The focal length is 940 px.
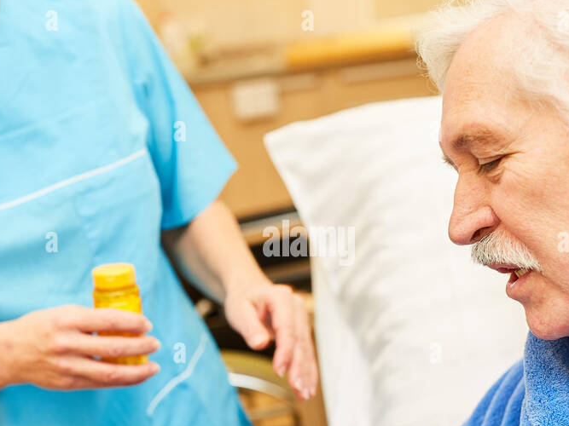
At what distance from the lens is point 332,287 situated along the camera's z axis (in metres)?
1.54

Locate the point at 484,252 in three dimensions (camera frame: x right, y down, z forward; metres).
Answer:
(0.17, 0.03, 0.79)

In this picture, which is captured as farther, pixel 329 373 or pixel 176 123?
pixel 329 373

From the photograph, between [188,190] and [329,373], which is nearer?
[188,190]

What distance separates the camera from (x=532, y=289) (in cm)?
76

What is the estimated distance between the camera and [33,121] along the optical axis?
111 cm

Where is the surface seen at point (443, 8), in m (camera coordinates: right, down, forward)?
(0.14, -0.18, 0.84)

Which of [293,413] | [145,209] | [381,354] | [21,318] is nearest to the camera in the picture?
[21,318]

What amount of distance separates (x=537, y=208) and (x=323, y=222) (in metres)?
0.85

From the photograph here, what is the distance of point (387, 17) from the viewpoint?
4.49 metres

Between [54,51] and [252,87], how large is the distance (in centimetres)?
280

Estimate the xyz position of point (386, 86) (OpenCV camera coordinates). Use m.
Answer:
(0.43, -0.53, 3.98)

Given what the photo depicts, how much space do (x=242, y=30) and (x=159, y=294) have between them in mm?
3538

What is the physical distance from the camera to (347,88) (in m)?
3.99

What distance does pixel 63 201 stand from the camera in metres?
1.09

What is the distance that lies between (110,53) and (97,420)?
0.45 metres

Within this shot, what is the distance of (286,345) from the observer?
43.1 inches

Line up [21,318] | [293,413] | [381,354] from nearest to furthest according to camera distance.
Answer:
[21,318], [381,354], [293,413]

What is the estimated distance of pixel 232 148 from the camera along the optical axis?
13.1ft

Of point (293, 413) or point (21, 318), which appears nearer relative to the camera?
point (21, 318)

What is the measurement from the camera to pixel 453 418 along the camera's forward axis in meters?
1.22

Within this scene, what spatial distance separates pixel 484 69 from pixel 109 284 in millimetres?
427

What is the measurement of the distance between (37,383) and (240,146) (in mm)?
3041
